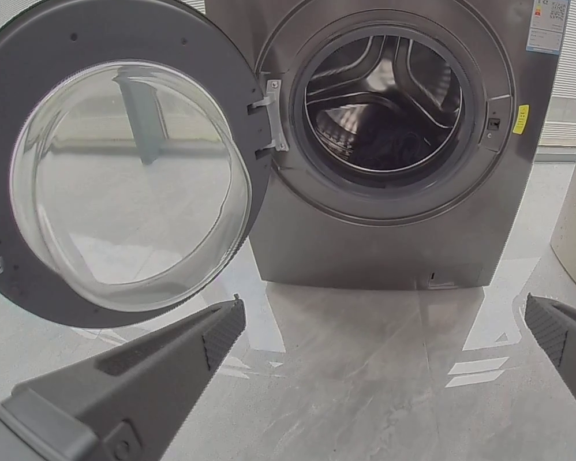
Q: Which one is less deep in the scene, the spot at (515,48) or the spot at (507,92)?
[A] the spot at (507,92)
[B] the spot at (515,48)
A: B
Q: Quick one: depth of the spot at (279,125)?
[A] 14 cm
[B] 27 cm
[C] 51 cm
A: C
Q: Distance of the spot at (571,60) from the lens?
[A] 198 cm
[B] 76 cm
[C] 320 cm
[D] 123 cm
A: B
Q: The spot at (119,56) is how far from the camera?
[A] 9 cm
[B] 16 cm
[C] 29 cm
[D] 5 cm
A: C
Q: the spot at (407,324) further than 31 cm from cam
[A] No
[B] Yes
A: B
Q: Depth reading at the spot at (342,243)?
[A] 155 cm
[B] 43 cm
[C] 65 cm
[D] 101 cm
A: C
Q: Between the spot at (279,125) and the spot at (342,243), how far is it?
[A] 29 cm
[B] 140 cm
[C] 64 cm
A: A
